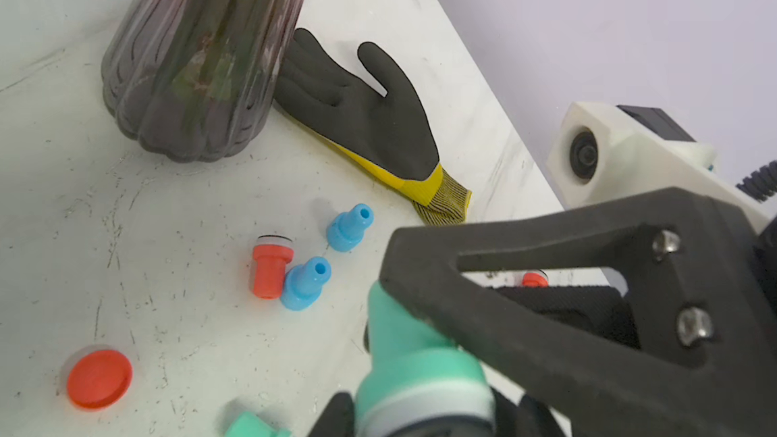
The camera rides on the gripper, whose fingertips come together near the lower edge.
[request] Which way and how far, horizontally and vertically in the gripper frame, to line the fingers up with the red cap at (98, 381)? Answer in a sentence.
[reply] Move the gripper 17.3 centimetres left and 10.9 centimetres down.
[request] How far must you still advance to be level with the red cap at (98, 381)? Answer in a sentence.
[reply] That'd be 9.6 centimetres.
